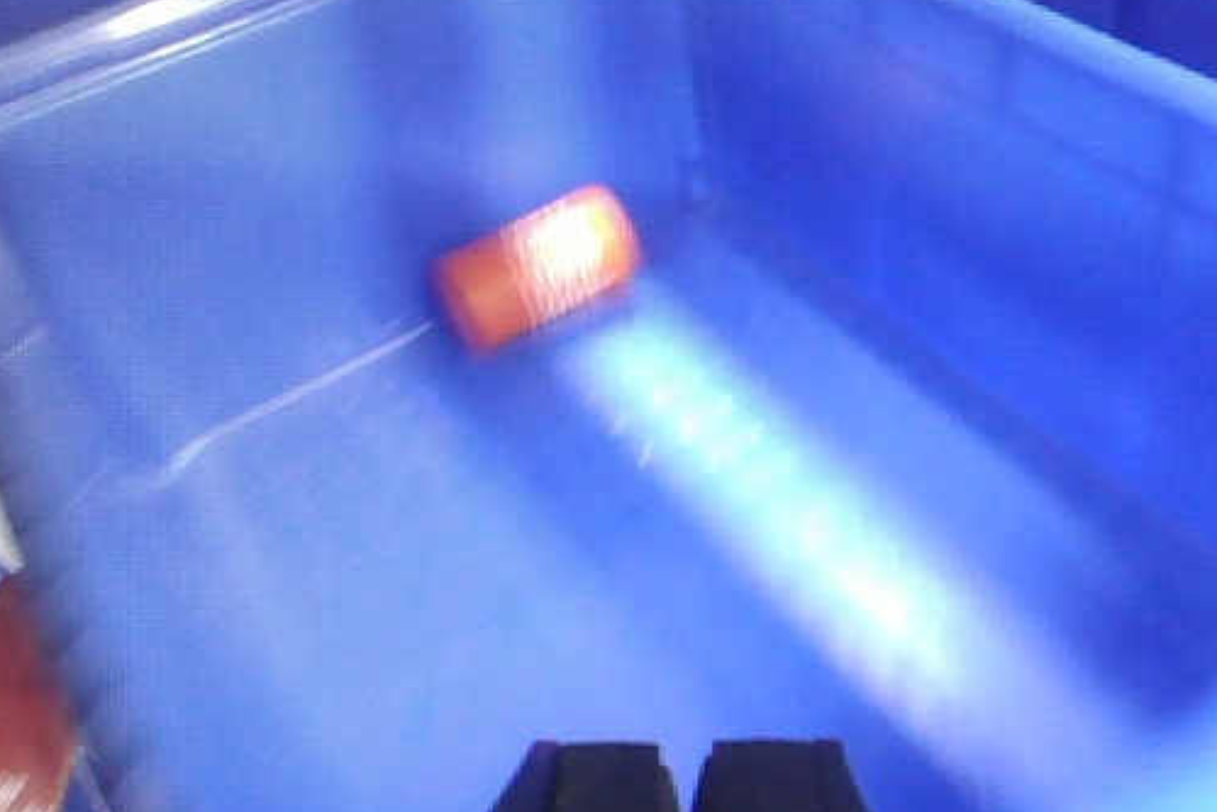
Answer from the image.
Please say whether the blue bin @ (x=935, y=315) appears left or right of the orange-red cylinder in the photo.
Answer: right
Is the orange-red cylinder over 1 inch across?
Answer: yes
